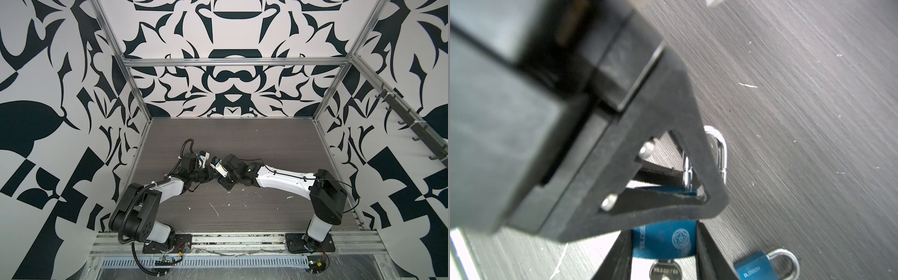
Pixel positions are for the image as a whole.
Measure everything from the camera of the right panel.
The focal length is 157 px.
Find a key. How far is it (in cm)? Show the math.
Location: (665, 269)
Edge pixels: (650, 270), (681, 270)
Size in pixels = 681 - 650 = 31 px
Physical size ~ 1.8 cm
Depth = focal length * physical size / size in pixels = 157 * 1.8 / 31 = 9.1 cm
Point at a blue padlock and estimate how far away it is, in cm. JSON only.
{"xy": [677, 238], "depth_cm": 8.6}
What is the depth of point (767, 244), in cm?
17.2
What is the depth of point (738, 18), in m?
0.214
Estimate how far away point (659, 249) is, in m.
0.085
